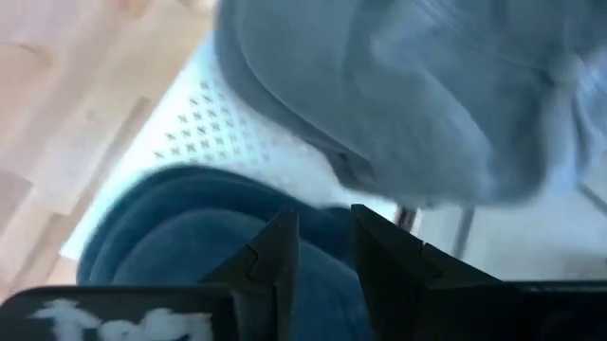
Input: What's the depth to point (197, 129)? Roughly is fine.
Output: About 23 cm
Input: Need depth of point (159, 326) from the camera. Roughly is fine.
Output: About 3 cm
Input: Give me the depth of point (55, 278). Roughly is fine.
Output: About 32 cm
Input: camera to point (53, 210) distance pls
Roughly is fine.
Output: About 32 cm
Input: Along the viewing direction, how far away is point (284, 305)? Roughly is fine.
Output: About 7 cm
